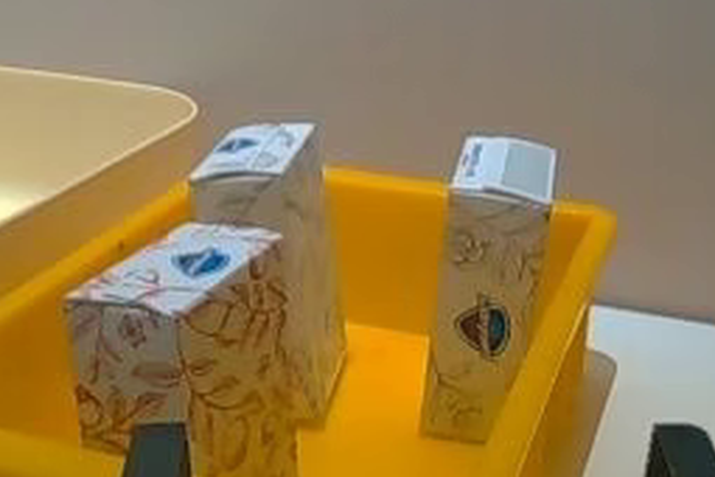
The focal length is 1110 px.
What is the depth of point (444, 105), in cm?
52.9
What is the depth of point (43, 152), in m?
0.610
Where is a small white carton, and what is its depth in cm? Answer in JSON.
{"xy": [500, 195], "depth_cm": 37.0}
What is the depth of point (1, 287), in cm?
40.5
